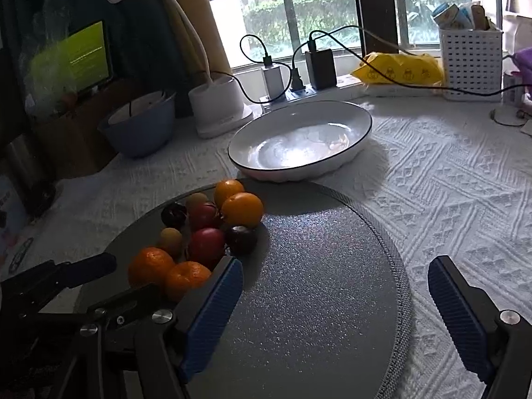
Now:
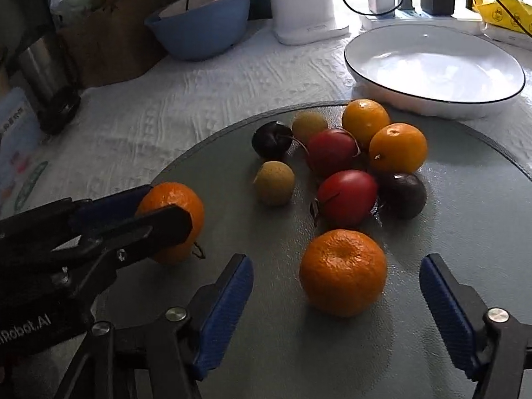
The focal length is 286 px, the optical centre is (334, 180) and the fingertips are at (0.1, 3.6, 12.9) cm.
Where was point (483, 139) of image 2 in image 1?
[323, 191]
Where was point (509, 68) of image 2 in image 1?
[358, 124]
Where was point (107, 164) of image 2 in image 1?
[80, 238]
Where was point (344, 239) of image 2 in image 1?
[188, 266]
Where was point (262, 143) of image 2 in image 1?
[167, 218]
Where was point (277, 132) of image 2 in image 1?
[175, 209]
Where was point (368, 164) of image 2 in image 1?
[227, 224]
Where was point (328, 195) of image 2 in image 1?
[192, 244]
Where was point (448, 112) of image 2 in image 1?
[292, 176]
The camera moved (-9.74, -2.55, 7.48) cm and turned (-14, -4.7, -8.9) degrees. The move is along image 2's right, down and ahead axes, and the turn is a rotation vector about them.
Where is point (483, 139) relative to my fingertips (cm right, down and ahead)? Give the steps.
In image 1: (323, 191)
Lens distortion: too large to triangulate
Depth by eye ≈ 19.7 cm
Right of the camera ≈ 11.4 cm
Down from the camera ≈ -3.2 cm
Offset = (right, down, depth) - fingertips = (11.4, -3.2, 19.7) - (0.1, 3.6, 12.9) = (11.3, -6.8, 6.8) cm
Between the fingers? no
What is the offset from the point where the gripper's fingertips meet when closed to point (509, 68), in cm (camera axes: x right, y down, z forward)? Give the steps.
In image 1: (358, 124)
Lens distortion: too large to triangulate
Depth by eye ≈ 23.4 cm
Right of the camera ≈ 17.7 cm
Down from the camera ≈ -11.3 cm
Offset = (right, down, depth) - fingertips = (17.7, -11.3, 23.4) - (0.1, 3.6, 12.9) = (17.6, -14.9, 10.5) cm
Between the fingers? no
